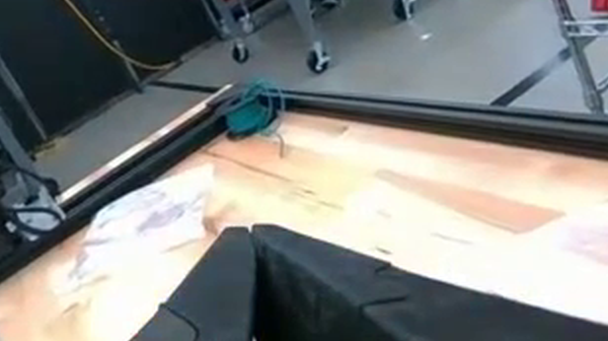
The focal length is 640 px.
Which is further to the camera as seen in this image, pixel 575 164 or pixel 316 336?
pixel 575 164

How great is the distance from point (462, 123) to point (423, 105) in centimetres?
5.6

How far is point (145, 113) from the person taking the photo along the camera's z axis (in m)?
4.193

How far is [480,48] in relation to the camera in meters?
2.745

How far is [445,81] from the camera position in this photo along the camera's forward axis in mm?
2605

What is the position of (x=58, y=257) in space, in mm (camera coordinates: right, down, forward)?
(-273, 98, 679)

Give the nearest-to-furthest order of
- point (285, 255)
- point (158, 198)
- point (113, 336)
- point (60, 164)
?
point (285, 255)
point (113, 336)
point (158, 198)
point (60, 164)

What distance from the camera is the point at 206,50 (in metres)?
5.086

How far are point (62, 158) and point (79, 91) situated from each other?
820mm

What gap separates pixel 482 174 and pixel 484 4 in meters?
2.908

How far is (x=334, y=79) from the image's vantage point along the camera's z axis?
3216 millimetres

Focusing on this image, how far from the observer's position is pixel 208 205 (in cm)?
62.5

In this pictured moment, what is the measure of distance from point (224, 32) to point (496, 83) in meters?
3.086

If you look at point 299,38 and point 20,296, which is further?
point 299,38

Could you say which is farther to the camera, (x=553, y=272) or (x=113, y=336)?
(x=113, y=336)

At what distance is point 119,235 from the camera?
646 mm

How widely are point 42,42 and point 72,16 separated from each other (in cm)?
30.2

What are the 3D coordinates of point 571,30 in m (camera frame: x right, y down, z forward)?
(0.574, -0.310, 1.509)

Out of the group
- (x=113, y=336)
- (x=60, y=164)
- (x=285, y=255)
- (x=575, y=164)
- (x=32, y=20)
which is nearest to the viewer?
(x=285, y=255)

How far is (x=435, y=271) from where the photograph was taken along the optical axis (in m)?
0.402

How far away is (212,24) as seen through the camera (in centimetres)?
516.8

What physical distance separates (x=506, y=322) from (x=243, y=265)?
0.037 metres

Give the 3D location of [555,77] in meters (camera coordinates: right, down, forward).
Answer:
(0.795, -0.304, 2.225)
